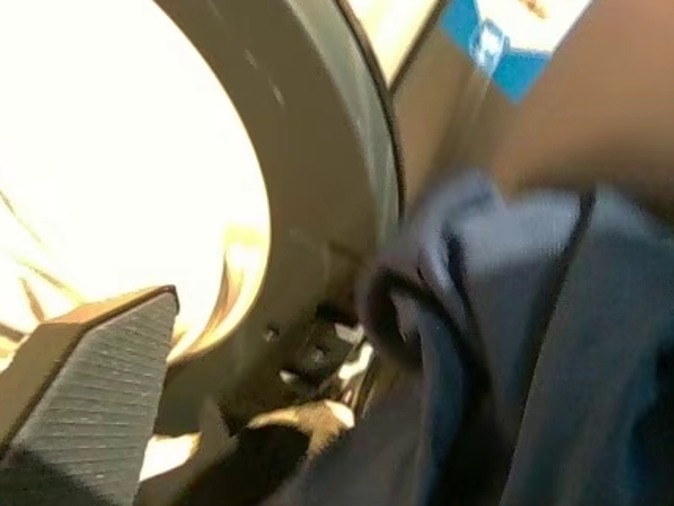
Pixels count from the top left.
<question>Tell me which of point x=291, y=57 and point x=264, y=252 is more distant from the lens. Answer in a sentence.</question>
<answer>Of point x=291, y=57 and point x=264, y=252, the camera is farther from point x=264, y=252.</answer>
<question>How far would I have to move to get from point x=242, y=503 to point x=291, y=57 in a straight line, in centimetres? Roughly is fine. Answer in a sentence.</question>
<answer>The distance separating point x=242, y=503 and point x=291, y=57 is roughly 23 cm.</answer>
<question>In terms of distance from the camera, does point x=115, y=500 exceed point x=610, y=142?</question>
<answer>nope</answer>
